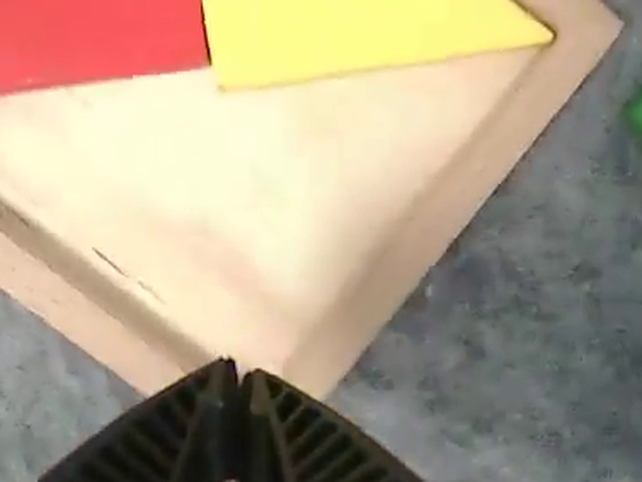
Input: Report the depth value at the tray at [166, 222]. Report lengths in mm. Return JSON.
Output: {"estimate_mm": 167}
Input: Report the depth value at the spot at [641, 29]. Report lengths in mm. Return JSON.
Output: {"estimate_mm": 171}
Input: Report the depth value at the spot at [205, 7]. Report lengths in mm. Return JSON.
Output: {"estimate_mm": 156}
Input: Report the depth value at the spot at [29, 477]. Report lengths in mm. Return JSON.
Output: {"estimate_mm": 172}
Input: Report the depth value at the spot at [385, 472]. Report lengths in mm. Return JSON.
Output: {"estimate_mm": 101}
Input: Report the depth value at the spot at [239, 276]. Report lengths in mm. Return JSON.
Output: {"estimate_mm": 168}
